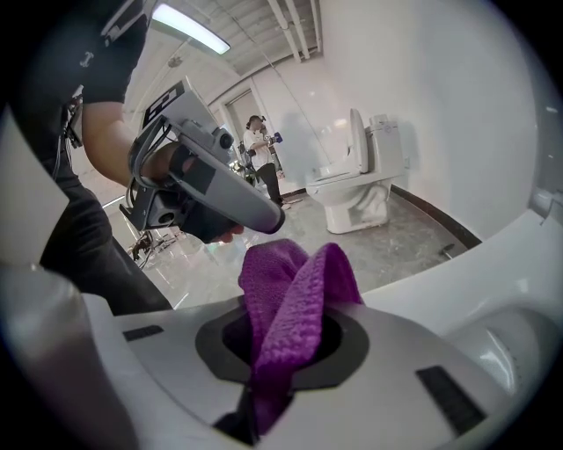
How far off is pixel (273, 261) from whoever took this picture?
9.6 centimetres

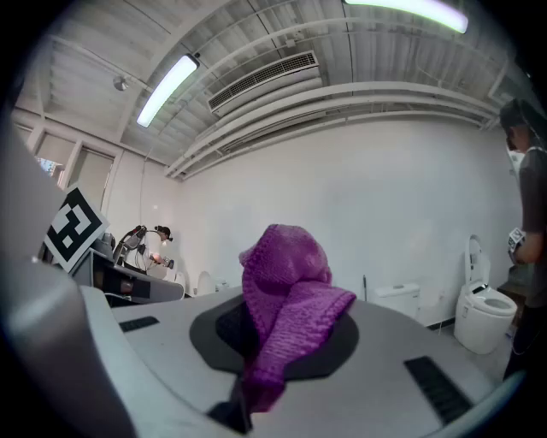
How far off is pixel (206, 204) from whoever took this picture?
217.5 centimetres

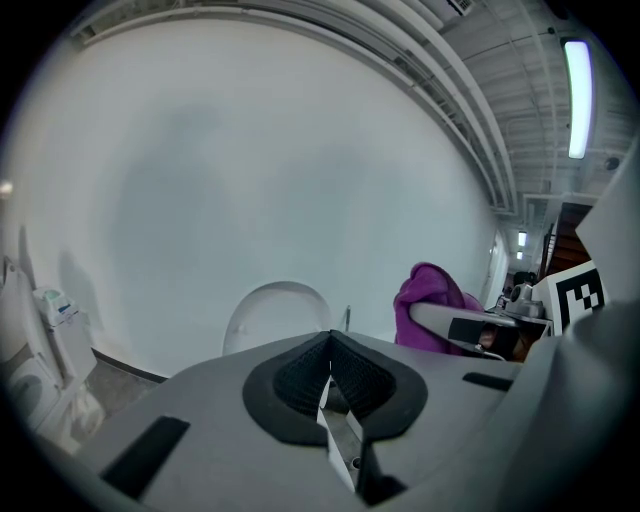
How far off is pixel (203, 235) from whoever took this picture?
57.7 centimetres

